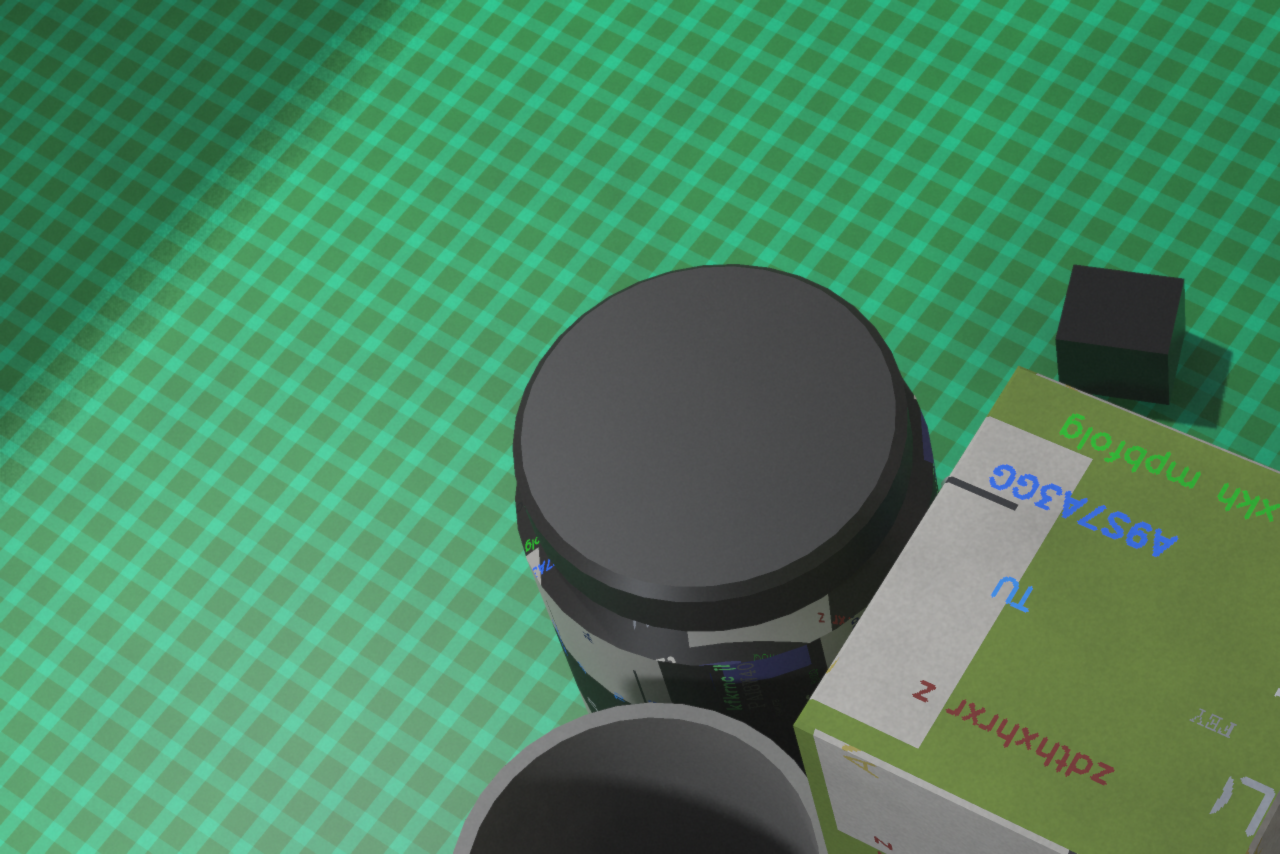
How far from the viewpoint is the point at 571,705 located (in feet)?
2.160

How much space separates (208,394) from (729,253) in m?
0.133

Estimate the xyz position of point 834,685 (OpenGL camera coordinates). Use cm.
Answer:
(3.0, -4.0, -44.8)

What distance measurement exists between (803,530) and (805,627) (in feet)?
0.067

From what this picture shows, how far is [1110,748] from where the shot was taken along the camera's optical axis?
43.5 cm

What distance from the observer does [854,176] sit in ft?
2.377

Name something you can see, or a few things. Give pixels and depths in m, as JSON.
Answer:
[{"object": "jar", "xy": [716, 489], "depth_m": 0.526}]

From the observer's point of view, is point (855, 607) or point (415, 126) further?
point (415, 126)

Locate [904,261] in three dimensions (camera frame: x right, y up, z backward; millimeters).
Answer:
(64, 40, -708)

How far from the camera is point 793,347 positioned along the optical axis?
53.9 cm

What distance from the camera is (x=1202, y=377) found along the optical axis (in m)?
0.677

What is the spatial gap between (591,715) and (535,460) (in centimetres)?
4.8

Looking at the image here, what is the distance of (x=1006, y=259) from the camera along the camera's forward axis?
70.4 centimetres

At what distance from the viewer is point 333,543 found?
2.271 ft

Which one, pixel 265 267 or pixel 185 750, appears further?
pixel 265 267

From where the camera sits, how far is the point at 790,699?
0.543m

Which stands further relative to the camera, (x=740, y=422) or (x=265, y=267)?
(x=265, y=267)

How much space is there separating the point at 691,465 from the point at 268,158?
0.265m
